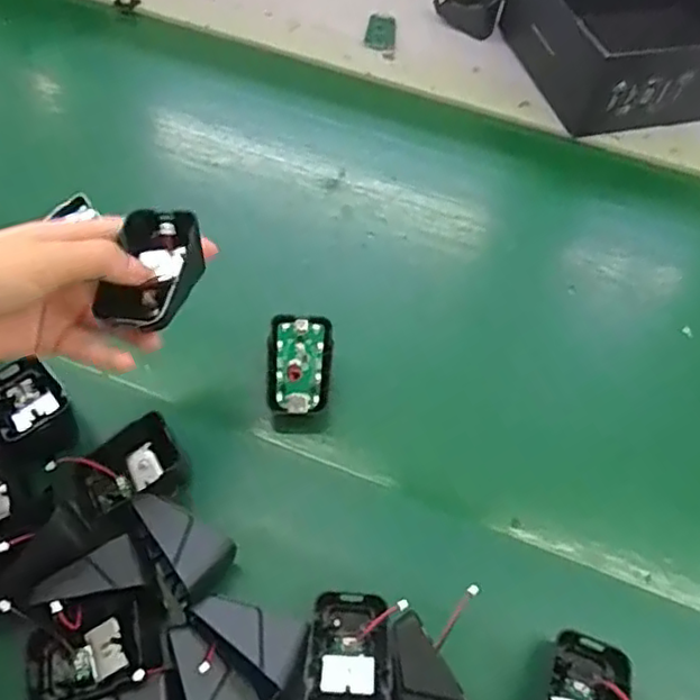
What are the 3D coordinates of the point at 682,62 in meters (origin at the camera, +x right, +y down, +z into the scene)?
(0.299, -0.259, 0.613)

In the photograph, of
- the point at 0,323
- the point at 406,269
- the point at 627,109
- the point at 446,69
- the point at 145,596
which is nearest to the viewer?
the point at 0,323

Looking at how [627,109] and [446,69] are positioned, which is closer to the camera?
[627,109]

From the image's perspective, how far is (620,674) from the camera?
1.263ft

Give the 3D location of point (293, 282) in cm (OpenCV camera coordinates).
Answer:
(-4.6, -5.5, 55.3)

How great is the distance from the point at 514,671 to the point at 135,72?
2.373ft

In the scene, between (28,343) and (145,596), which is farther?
(145,596)

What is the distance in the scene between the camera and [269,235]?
1.873ft

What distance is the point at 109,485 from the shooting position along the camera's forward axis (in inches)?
17.09

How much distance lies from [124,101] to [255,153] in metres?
0.312

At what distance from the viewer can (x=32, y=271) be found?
33.6cm

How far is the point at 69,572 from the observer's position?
1.267 ft

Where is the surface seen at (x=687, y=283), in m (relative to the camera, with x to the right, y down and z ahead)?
(0.336, -0.066, 0.686)

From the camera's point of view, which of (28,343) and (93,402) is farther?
(93,402)

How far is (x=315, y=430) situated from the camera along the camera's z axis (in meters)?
0.489

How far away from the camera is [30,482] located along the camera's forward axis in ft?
1.375

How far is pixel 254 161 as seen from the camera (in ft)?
2.004

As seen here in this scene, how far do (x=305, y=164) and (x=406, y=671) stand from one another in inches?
16.60

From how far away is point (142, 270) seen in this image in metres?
0.364

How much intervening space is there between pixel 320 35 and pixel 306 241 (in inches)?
11.38

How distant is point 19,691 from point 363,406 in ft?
0.925

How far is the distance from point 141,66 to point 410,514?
0.601 m

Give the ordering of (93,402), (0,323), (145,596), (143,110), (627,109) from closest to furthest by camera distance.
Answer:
(0,323) < (145,596) < (93,402) < (627,109) < (143,110)
